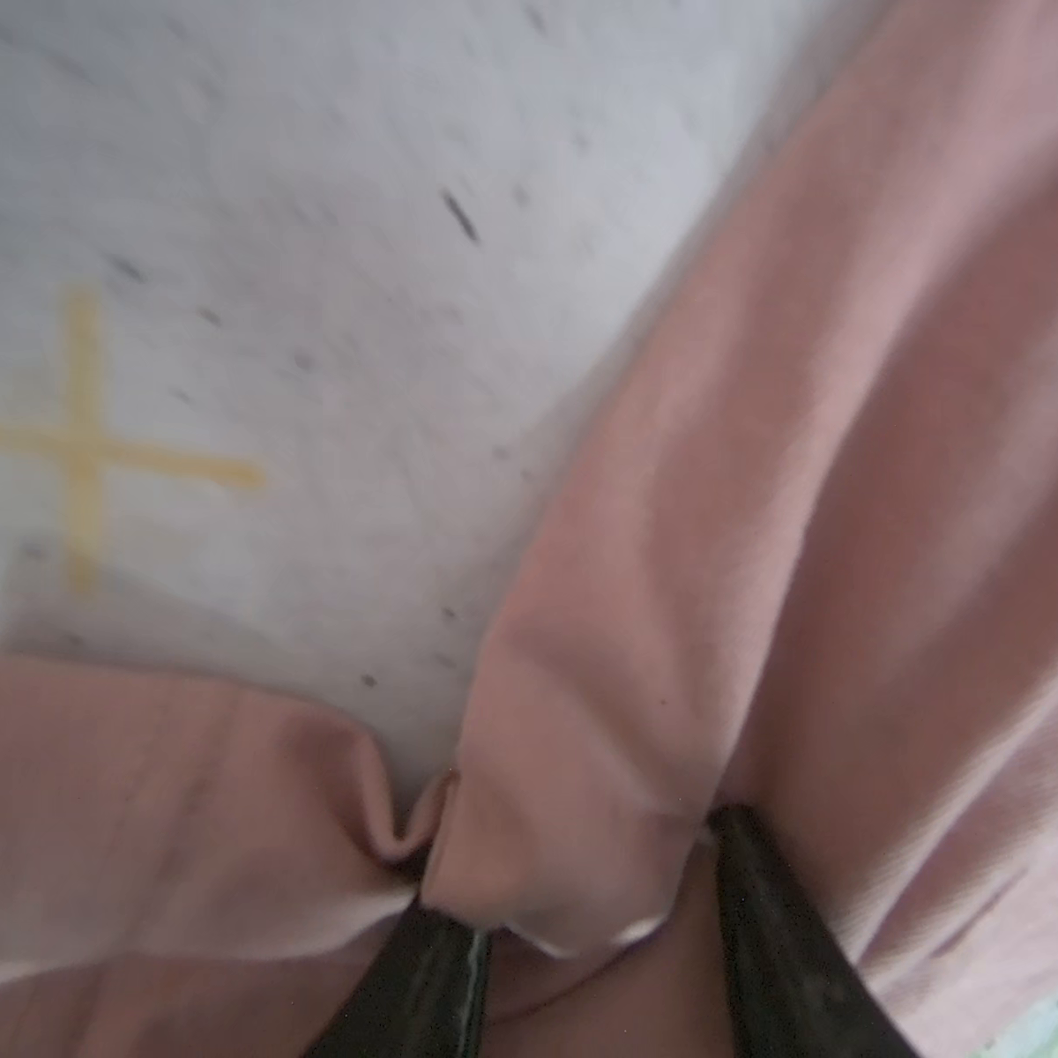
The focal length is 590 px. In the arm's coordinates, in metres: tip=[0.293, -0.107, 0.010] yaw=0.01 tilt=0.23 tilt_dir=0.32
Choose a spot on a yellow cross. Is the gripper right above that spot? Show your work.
Yellow cross: at (81, 439)
Going straight down, the gripper lands at: (607, 853)
Gap right in the picture ≈ -0.053 m
Gap up in the picture ≈ 0.067 m
Picture right, in the arm's axes = (cos(yaw), sin(yaw)) = (cos(0.01), sin(0.01)) = (1.000, 0.010)
Picture up, in the arm's axes = (-sin(yaw), cos(yaw)) = (-0.010, 1.000)
Move = gap right * picture right + gap up * picture up = -0.053 * (1.000, 0.010) + 0.067 * (-0.010, 1.000) = (-0.054, 0.066) m
Goal = tip + move = (0.293, -0.107) + (-0.054, 0.066) = (0.239, -0.041) m
Length of the move = sqrt((-0.054)^2 + 0.066^2) = 0.085 m
Lined up (within 0.02 m)? 0.085 >= 0.02, so no
